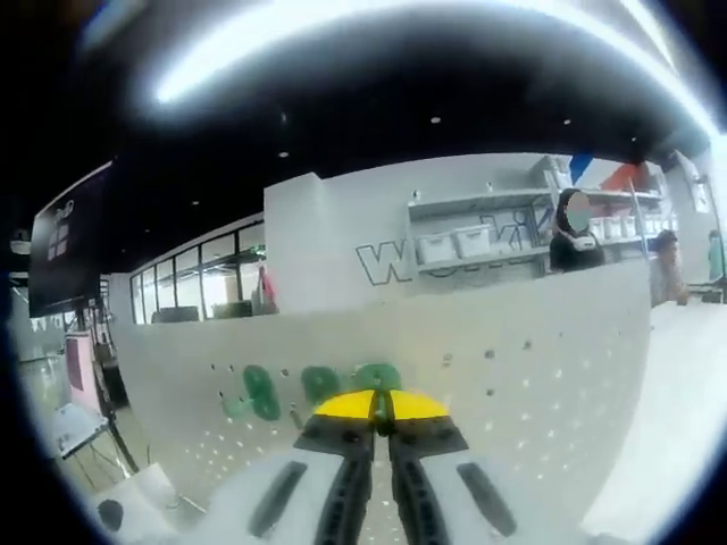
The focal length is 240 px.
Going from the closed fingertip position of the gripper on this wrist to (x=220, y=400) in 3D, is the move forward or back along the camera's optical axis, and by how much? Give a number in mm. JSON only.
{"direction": "forward", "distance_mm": 23}

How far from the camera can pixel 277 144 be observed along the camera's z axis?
2.057 m

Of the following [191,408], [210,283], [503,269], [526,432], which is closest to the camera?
[526,432]

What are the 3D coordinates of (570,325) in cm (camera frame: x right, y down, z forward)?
(12.1, 2.9, 11.4)

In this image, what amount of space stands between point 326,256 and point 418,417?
265.7 cm

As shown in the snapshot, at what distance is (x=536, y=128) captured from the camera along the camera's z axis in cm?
195.3

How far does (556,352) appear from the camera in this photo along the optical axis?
4.53 inches

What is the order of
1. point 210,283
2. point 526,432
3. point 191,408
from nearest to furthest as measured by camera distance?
1. point 526,432
2. point 191,408
3. point 210,283

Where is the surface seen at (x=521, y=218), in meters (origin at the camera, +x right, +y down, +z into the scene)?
(1.711, -0.722, 2.453)

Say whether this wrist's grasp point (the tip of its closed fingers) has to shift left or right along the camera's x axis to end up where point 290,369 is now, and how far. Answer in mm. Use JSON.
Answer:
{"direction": "left", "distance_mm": 69}

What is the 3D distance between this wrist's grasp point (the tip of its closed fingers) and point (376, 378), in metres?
0.013

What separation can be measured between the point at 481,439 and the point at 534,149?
3472 mm

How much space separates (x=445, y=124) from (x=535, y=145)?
133.6cm

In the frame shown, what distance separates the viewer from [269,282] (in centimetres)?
256.7

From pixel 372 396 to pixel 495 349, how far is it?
0.074 m

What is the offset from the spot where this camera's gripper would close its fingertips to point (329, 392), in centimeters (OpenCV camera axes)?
(-4.2, 1.5, 0.8)

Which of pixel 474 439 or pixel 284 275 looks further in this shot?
pixel 284 275

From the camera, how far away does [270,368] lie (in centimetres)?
14.2

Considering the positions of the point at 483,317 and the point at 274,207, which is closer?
the point at 483,317

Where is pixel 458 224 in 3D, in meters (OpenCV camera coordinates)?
(0.880, -0.606, 2.525)

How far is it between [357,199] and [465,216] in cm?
127.9

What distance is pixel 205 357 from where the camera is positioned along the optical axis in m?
0.153

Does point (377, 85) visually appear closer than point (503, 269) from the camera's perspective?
Yes

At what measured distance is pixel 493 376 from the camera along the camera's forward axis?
0.398ft

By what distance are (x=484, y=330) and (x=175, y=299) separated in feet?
18.940

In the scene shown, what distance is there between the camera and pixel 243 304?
3.323 meters

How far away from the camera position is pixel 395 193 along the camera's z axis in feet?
8.785
